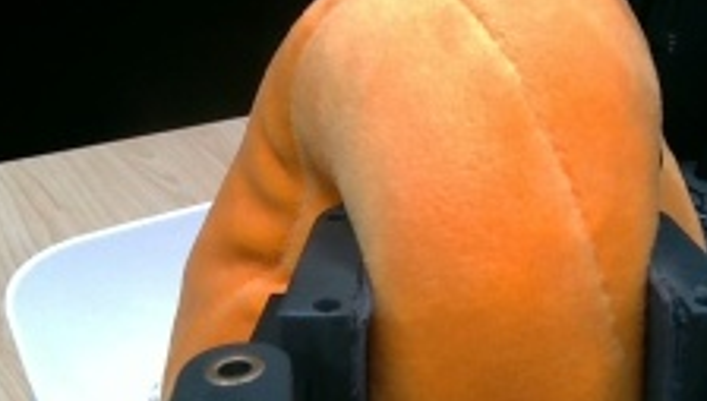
distance from camera to the point @ <93, 311>? Use millimetres. Roughly is fine.
306
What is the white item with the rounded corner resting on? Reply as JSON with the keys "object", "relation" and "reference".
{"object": "white item with rounded corner", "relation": "on", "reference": "light wood-look surface"}
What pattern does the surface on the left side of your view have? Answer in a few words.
Light wood grain
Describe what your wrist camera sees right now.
A large, soft orange object with a fuzzy fabric surface fills most of the view, with the dark gripper parts on either side of it at the bottom. Behind it on the left, a white item with a rounded corner rests on a light wood-look surface. The background at the top is very dark.
